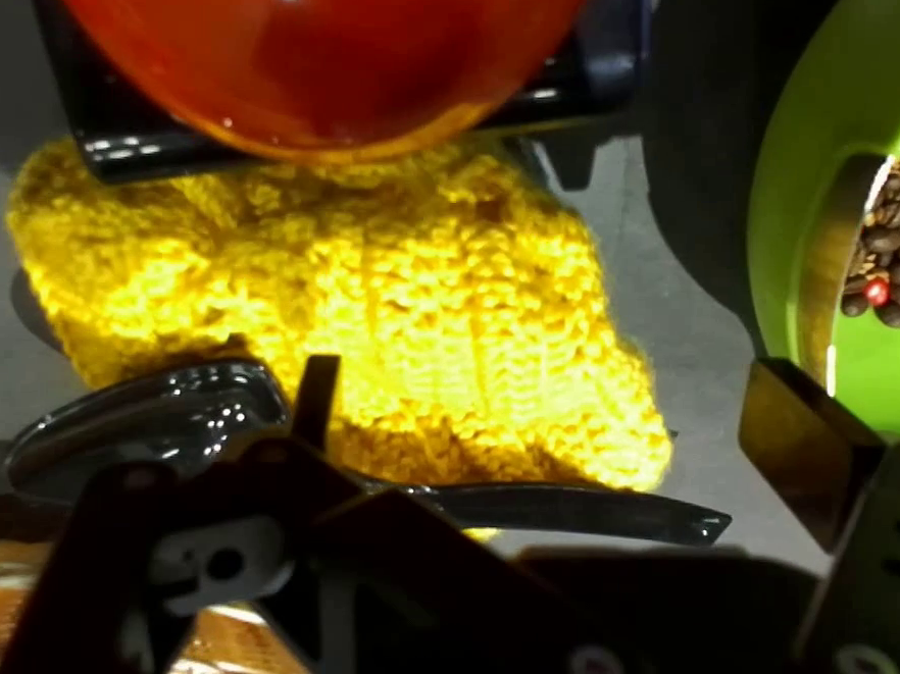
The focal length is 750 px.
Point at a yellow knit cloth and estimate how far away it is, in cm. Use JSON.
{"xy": [404, 264], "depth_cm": 18.2}
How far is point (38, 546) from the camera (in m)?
0.26
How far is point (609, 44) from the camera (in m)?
0.14
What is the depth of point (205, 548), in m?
0.11
